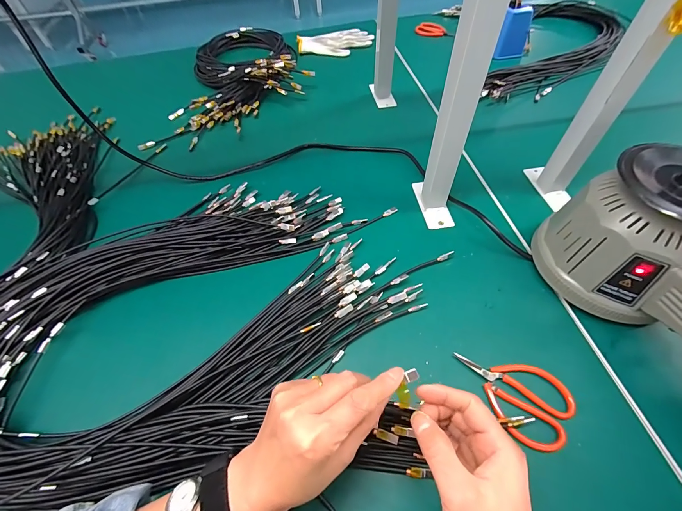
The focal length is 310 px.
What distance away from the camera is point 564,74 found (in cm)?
69.0

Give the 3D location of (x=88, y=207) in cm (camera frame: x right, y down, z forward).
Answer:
(-41.7, -8.0, 51.6)

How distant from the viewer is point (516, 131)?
58.8 cm

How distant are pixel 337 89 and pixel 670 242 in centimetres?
62.4

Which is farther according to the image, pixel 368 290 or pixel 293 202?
pixel 293 202

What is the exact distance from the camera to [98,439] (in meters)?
0.29

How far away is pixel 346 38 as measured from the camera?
2.827ft

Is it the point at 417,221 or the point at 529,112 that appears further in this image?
the point at 529,112

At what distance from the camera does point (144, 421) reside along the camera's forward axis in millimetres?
304

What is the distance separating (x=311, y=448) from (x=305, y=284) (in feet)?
0.75

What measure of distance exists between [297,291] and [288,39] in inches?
33.37

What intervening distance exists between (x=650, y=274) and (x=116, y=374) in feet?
1.99

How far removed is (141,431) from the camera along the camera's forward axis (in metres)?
0.29

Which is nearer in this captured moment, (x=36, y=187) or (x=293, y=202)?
(x=293, y=202)

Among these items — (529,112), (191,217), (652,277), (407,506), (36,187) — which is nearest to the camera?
(407,506)

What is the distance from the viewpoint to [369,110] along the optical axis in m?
0.67

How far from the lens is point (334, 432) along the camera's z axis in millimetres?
196

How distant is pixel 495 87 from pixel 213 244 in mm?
646

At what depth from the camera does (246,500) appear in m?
0.22

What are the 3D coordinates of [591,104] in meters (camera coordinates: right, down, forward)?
(0.307, -0.185, 0.382)

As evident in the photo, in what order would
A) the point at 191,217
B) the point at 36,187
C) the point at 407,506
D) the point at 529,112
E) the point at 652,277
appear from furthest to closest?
1. the point at 529,112
2. the point at 36,187
3. the point at 191,217
4. the point at 652,277
5. the point at 407,506

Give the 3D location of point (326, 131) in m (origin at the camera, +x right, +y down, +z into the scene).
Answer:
(-0.030, -0.261, 0.657)

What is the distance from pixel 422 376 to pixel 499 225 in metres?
0.26
